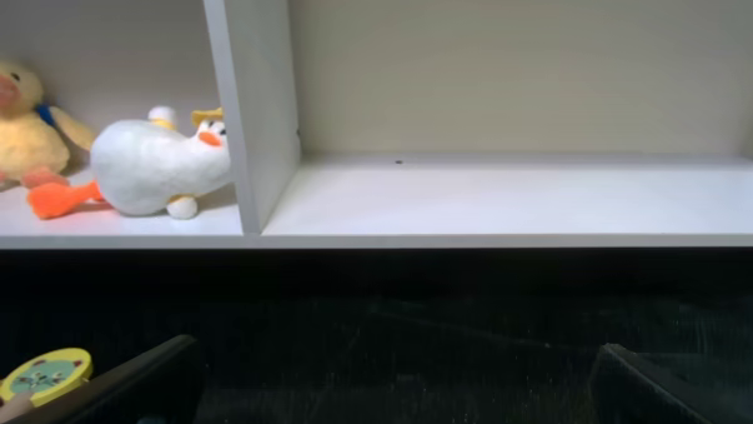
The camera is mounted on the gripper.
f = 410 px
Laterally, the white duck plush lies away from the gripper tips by 19 cm to the left.
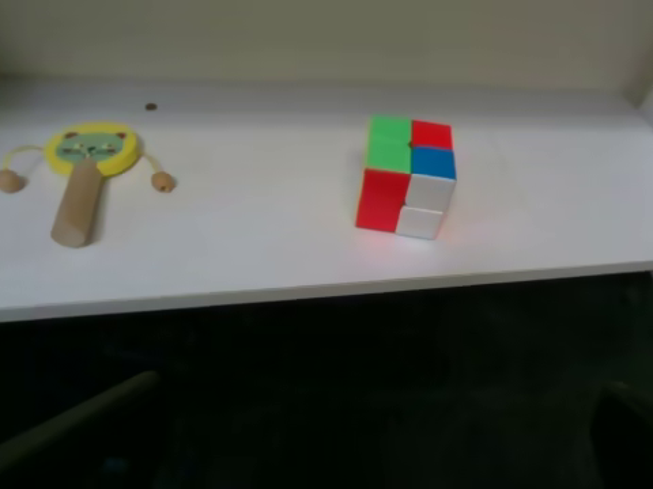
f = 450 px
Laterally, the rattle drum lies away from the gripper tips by 18 cm to the left.
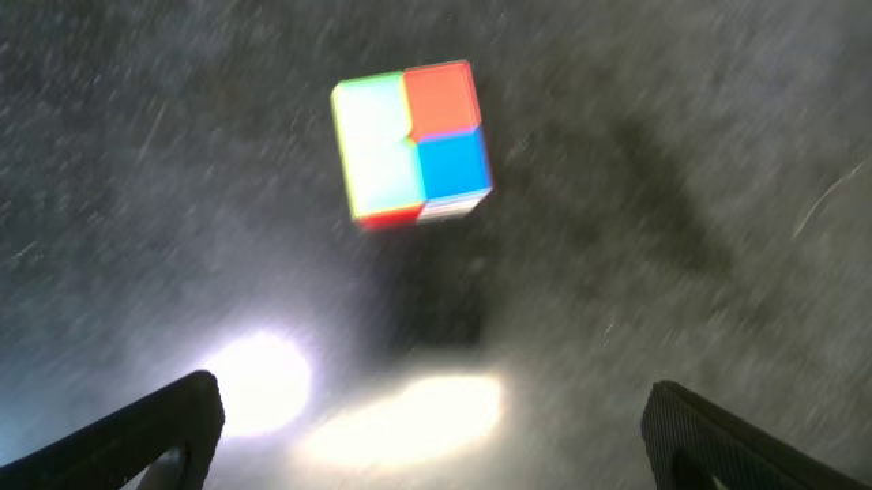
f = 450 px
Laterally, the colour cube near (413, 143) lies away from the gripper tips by 1 cm to the left.
